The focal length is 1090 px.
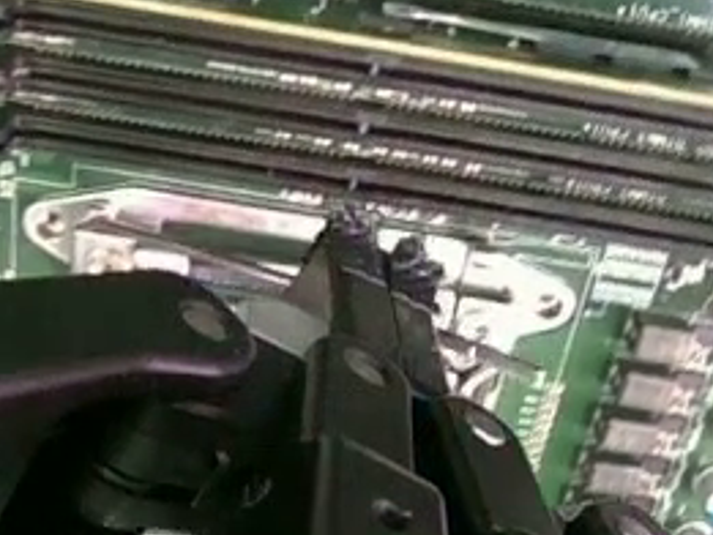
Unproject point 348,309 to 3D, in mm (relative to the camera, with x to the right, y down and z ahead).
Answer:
(-1, 6, 139)

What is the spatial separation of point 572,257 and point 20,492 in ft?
0.415

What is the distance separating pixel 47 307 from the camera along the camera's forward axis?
0.100m

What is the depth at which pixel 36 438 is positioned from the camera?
9.4 cm

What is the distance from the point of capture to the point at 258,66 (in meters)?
0.184

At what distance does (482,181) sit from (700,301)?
49 mm

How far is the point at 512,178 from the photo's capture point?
0.642ft

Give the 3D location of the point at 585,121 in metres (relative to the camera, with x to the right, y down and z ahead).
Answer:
(0.038, -0.024, 0.188)

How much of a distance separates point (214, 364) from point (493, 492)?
31 mm

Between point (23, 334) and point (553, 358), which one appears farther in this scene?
point (553, 358)

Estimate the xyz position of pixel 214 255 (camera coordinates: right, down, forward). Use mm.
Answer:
(-26, -2, 198)

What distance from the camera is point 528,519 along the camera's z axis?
109mm

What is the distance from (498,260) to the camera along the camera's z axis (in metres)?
0.201

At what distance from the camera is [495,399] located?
21.0 centimetres

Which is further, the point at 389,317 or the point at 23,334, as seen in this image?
the point at 389,317

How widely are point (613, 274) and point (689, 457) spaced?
0.150 feet

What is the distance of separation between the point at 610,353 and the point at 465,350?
2.9 cm

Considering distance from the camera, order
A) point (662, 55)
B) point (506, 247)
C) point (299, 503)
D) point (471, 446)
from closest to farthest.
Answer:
point (299, 503), point (471, 446), point (662, 55), point (506, 247)

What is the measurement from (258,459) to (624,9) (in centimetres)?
11.0

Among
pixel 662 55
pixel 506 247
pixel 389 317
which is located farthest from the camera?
pixel 506 247

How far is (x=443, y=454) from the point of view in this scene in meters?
0.117

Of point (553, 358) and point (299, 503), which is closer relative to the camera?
point (299, 503)

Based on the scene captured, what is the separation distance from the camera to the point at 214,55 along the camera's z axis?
182mm
